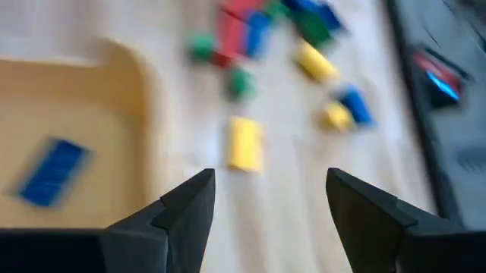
Question: What gripper opening do I need for the blue block near 46,183? Answer in a sentence.
Answer: The real-world width of the blue block near 46,183 is close to 31 mm.

Question: Say the depth of the yellow block near 245,128. Answer in a sentence.
Answer: From where the picture was taken, the yellow block near 245,128 is about 299 mm away.

